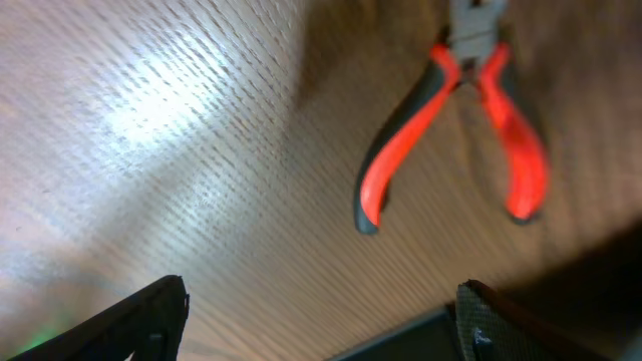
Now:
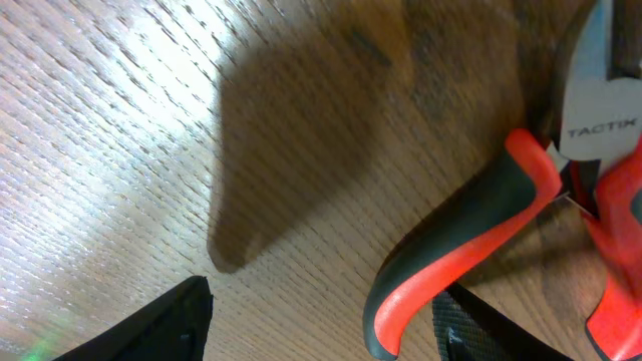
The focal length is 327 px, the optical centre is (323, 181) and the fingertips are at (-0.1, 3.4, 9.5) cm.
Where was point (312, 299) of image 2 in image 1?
[315, 195]
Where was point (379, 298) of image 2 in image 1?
[362, 181]
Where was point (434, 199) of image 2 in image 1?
[394, 101]
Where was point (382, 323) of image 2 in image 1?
[366, 199]
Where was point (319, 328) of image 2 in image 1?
[320, 227]
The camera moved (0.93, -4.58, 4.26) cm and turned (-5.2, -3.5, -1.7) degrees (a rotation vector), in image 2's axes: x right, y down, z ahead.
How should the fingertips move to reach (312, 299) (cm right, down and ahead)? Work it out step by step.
Same point in image 1: (315, 195)
Lens distortion: small
Without the rotation = (315, 195) rotated by (5.2, 3.5, 1.7) degrees = (335, 165)
Parallax in y = 165 - 299 = -134 px
Pixels from centre = 165 - 181 = -16 px
Depth = (focal length × move down - pixels from centre × move ahead) / parallax = (327 × (-4.58) - (-16) × 4.26) / (-134) = (-1497.66 - (-68.16)) / (-134) = -1429.5 / (-134) = 10.7 cm
Right of the camera = (x - centre x) × depth / focal length = (312 - 323) × 10.7 / 327 = -0.4 cm
Down from the camera = (y - centre y) × depth / focal length = (299 - 181) × 10.7 / 327 = 3.9 cm
From the fingertips = (right, down, depth) - fingertips = (-0.4, 3.9, 10.7) - (-0.1, 3.4, 9.5) = (-0.3, 0.5, 1.2) cm
If I closed now, would that point be between the fingertips? maybe
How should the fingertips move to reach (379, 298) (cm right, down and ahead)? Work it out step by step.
Same point in image 1: (362, 181)
Lens distortion: small
Without the rotation = (362, 181) rotated by (5.2, 3.5, 1.7) degrees = (383, 153)
Parallax in y = 153 - 298 = -145 px
Pixels from centre = 153 - 181 = -28 px
Depth = (focal length × move down - pixels from centre × move ahead) / parallax = (327 × (-4.58) - (-28) × 4.26) / (-145) = (-1497.66 - (-119.28)) / (-145) = -1378.38 / (-145) = 9.5 cm
Right of the camera = (x - centre x) × depth / focal length = (379 - 323) × 9.5 / 327 = 1.6 cm
Down from the camera = (y - centre y) × depth / focal length = (298 - 181) × 9.5 / 327 = 3.4 cm
From the fingertips = (right, down, depth) - fingertips = (1.6, 3.4, 9.5) - (-0.1, 3.4, 9.5) = (1.7, 0.0, 0.0) cm
If I closed now, would that point be between the fingertips? yes
